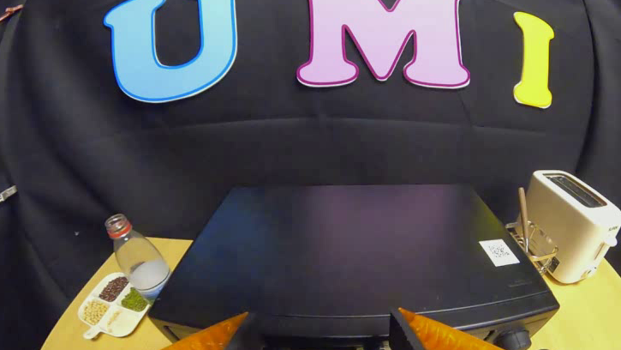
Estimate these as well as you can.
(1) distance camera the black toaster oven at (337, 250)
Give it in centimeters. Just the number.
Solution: 22.8
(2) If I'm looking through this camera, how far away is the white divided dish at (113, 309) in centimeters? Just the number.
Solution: 32.2
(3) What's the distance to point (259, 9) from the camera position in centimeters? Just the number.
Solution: 42.2
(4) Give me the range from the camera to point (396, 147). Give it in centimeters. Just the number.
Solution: 54.2
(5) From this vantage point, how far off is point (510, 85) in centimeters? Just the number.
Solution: 47.8
